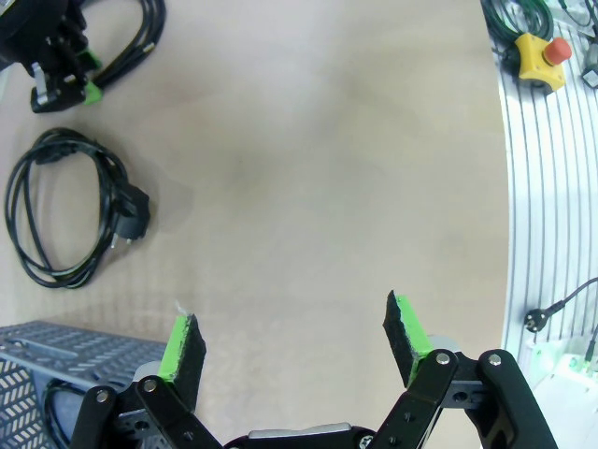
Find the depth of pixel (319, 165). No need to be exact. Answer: It's roughly 29 centimeters from the lens.
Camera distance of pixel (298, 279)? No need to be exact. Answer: Pixel (298, 279) sits about 28 centimeters away.
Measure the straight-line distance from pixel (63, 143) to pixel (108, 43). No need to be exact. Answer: Close to 13 centimeters.
